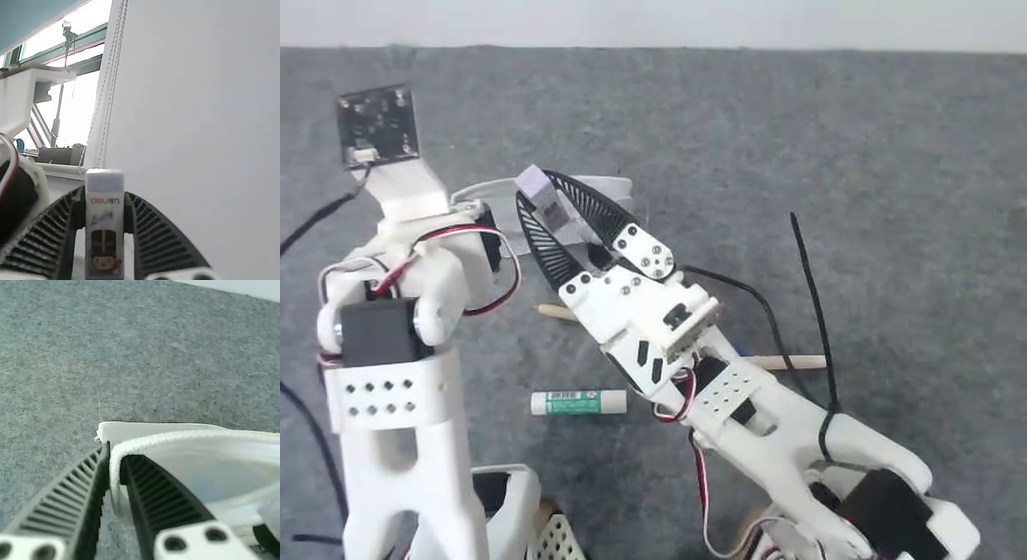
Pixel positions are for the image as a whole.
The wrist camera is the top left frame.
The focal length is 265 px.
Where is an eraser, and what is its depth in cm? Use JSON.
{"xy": [104, 230], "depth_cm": 12.5}
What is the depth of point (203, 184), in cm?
47.6
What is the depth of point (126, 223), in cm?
12.5
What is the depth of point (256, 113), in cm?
44.2
